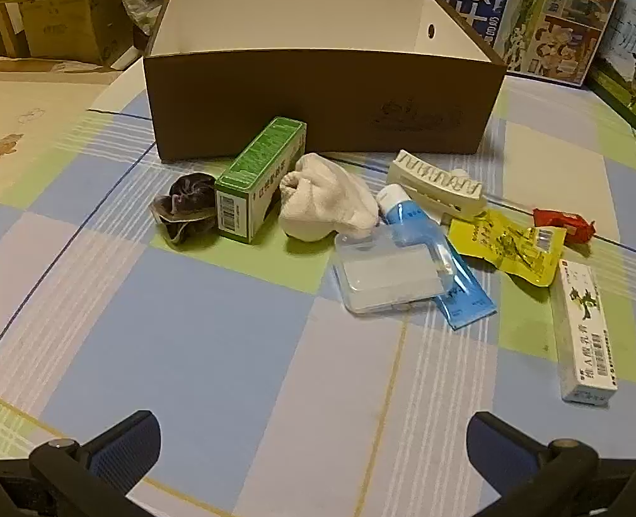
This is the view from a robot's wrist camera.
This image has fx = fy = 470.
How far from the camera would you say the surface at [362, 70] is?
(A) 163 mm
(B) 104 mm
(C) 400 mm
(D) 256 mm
C

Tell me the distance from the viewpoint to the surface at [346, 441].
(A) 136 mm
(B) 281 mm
B

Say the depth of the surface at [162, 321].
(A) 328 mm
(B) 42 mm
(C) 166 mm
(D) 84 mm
A

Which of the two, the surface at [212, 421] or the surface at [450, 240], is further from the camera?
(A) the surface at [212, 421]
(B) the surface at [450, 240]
B

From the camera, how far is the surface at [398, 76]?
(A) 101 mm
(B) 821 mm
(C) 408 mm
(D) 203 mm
C

